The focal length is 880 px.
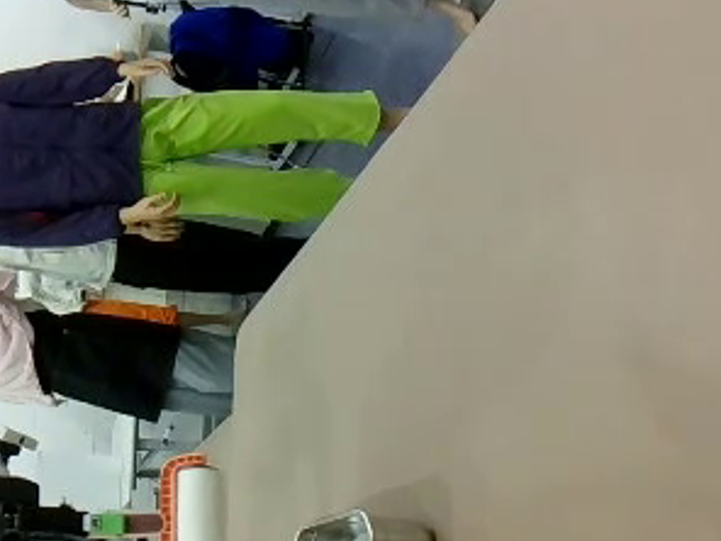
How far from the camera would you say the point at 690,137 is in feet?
1.421

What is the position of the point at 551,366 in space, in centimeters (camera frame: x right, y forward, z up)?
(11.7, 52.8, -5.6)

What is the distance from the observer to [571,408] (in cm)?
49.8

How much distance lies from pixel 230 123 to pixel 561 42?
2.166m

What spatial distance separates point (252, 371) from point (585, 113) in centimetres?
77.0

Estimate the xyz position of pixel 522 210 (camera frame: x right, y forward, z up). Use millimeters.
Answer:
(109, 588, 41)

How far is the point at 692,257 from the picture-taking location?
0.419 metres

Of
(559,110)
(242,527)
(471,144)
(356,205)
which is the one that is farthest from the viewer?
(242,527)

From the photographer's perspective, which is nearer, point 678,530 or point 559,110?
point 678,530

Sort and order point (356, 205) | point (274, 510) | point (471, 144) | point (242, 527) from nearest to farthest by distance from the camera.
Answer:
point (471, 144) → point (356, 205) → point (274, 510) → point (242, 527)

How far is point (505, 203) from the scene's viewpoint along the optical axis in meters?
0.612

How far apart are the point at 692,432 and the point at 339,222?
0.590m

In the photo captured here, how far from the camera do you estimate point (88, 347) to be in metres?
3.086

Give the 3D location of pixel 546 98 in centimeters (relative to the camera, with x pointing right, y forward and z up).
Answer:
(12.5, 57.2, 11.3)

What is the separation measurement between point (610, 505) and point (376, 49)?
316.4 cm

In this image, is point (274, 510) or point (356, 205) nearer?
point (356, 205)

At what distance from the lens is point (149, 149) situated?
2.593m

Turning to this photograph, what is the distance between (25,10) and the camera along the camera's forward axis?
406.7 cm

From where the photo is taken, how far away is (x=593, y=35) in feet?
1.737

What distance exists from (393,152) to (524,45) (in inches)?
9.48

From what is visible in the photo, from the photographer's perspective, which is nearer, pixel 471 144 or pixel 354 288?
pixel 471 144

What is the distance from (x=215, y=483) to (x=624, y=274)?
49.0 centimetres

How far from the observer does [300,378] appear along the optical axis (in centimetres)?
98.9
